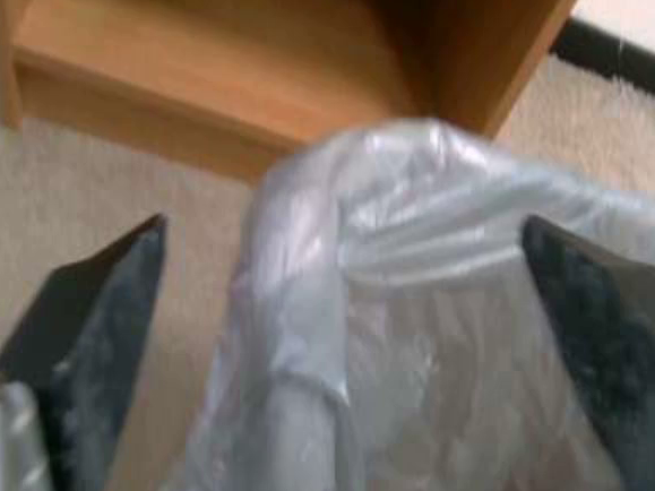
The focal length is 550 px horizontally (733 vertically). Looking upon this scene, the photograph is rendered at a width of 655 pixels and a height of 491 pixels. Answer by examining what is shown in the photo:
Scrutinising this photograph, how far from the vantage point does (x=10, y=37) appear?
39.9 centimetres

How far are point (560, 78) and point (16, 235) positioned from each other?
73.0 cm

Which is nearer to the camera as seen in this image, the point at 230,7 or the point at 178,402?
the point at 178,402

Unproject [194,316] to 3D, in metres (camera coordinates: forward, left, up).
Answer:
(0.414, 0.102, -0.040)

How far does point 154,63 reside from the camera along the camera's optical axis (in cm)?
44.2

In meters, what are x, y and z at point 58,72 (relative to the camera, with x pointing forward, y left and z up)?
(0.414, 0.210, 0.101)

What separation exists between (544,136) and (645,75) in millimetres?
253

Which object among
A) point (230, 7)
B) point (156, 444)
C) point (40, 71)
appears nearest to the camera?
point (156, 444)

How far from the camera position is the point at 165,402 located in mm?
371

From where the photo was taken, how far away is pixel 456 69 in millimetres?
524

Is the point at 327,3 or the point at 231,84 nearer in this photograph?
the point at 231,84

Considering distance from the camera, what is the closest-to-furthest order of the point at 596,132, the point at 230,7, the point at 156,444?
1. the point at 156,444
2. the point at 230,7
3. the point at 596,132

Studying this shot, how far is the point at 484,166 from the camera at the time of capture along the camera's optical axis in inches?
7.21

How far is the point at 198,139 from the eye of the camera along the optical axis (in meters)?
0.467

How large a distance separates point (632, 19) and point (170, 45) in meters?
0.675

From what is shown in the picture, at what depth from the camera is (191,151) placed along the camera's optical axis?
473mm

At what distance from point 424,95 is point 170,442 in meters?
0.348

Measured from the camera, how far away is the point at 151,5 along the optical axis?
1.547ft

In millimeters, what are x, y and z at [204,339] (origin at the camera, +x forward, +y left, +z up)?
(407, 92, -53)

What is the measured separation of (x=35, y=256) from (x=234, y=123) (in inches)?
6.71

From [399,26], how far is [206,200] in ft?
0.866

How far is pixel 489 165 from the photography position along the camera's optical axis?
0.184m

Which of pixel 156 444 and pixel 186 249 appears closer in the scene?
pixel 156 444
